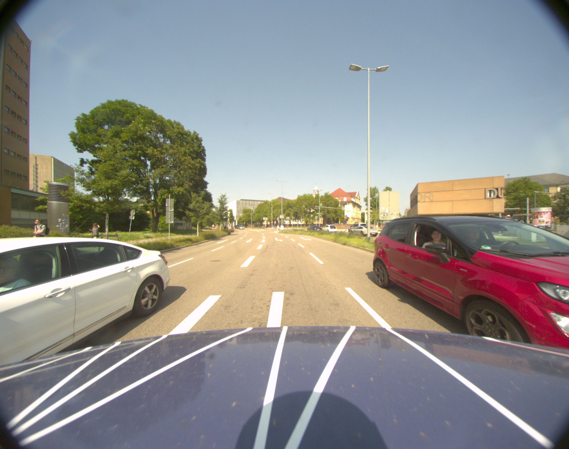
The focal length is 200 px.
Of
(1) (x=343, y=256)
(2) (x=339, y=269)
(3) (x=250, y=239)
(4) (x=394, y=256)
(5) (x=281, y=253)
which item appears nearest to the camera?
(4) (x=394, y=256)

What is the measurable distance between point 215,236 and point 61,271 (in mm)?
23821

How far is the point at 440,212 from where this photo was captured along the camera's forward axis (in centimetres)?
2841

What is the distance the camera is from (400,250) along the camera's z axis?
3.88 metres

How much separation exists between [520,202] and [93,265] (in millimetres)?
122392

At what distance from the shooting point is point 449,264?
274cm

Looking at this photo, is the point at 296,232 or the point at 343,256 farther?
the point at 296,232

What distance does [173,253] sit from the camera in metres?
12.9

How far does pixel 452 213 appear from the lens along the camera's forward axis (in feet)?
91.2

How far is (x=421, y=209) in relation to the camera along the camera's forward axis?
29395 millimetres

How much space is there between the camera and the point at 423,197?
1153 inches

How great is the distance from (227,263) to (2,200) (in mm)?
23165

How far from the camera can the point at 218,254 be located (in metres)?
12.0

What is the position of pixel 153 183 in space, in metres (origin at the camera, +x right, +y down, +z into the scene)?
(-17.48, -5.72, 26.43)

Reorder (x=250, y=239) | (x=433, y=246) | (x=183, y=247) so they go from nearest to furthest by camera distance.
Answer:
(x=433, y=246), (x=183, y=247), (x=250, y=239)

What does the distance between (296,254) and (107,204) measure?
9.78 meters

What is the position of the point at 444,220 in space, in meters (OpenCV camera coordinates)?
(24.59, -1.06, 31.00)

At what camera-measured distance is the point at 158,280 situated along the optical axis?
3.85 m

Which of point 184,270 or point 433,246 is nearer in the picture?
point 433,246

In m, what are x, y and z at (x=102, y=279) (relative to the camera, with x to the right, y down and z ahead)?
(-2.53, 0.73, 2.77)

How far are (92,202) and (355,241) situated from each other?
47.6 feet

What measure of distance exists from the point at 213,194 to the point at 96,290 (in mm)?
34744

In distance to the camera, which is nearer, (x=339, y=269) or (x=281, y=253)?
(x=339, y=269)
